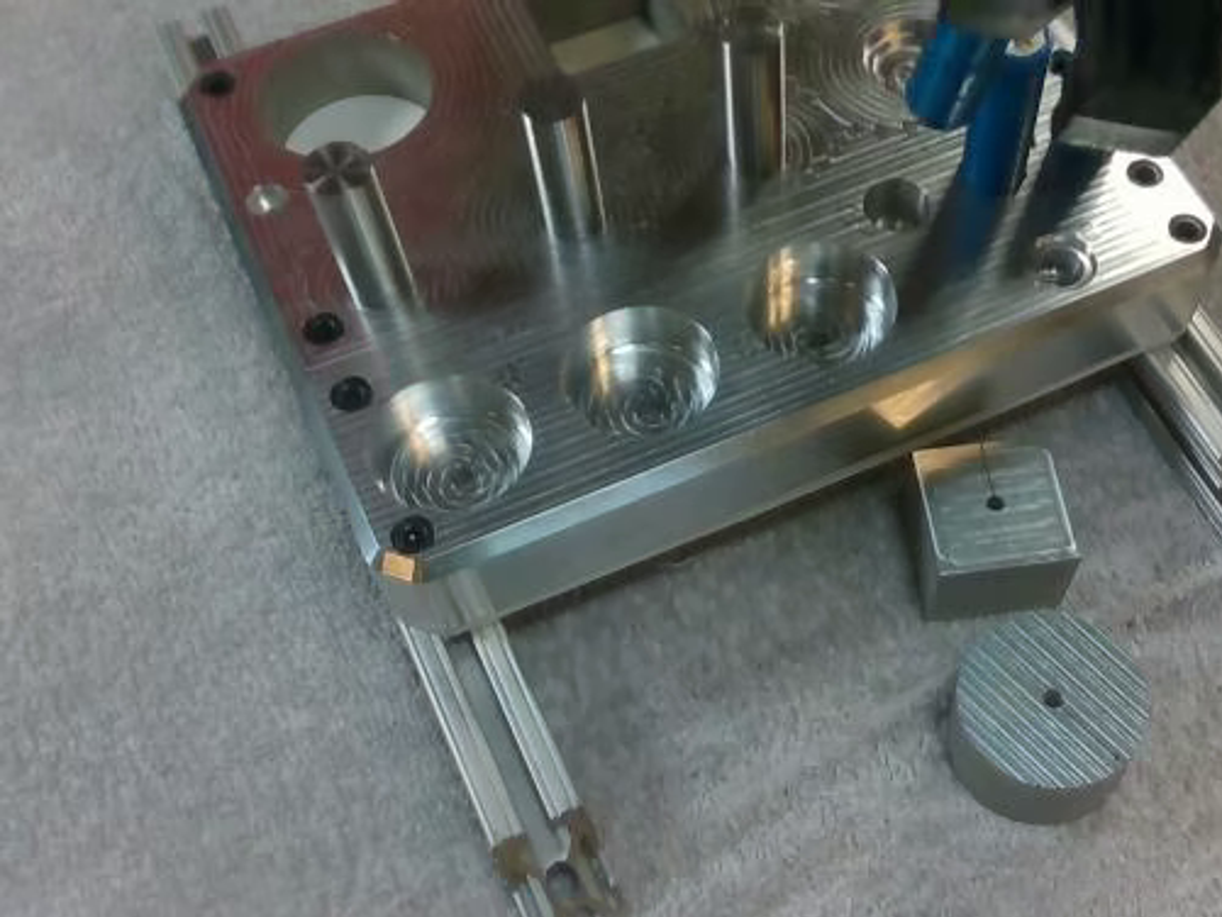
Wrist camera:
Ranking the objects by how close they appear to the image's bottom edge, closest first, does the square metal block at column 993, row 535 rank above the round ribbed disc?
no
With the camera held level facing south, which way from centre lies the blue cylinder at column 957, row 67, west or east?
west
